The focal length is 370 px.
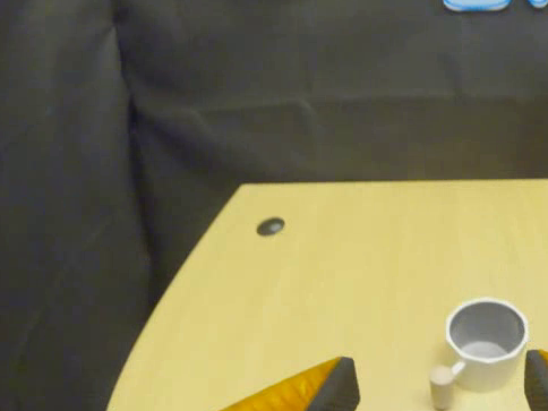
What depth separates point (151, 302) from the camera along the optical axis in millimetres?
1179

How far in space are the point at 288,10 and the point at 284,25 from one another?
38mm

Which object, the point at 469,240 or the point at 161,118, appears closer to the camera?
the point at 469,240

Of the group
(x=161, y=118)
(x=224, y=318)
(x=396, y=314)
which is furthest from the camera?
(x=161, y=118)

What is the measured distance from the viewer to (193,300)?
64.1 cm

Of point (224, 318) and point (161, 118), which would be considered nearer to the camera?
point (224, 318)

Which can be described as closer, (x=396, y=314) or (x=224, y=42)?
(x=396, y=314)

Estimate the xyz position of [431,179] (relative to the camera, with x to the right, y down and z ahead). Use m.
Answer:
(0.354, -0.068, 0.759)

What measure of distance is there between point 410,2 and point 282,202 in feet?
1.794

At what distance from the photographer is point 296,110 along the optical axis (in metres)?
0.817

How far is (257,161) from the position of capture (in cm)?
95.6

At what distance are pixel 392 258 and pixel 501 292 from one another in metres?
0.191

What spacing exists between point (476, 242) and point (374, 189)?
284 millimetres

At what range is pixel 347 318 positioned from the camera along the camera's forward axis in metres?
0.498

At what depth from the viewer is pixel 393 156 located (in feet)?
2.525

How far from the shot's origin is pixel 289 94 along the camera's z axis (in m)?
0.802

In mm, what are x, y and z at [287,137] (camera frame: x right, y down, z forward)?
(26, -183, 872)

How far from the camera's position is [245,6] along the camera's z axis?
28.40 inches

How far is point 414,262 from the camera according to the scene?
0.539 meters

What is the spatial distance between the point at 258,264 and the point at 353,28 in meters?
0.545

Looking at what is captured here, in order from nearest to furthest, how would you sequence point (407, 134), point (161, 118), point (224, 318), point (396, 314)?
point (396, 314)
point (224, 318)
point (407, 134)
point (161, 118)

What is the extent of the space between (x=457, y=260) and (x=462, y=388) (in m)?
0.243

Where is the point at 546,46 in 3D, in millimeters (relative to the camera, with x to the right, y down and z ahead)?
(463, -346, 464)
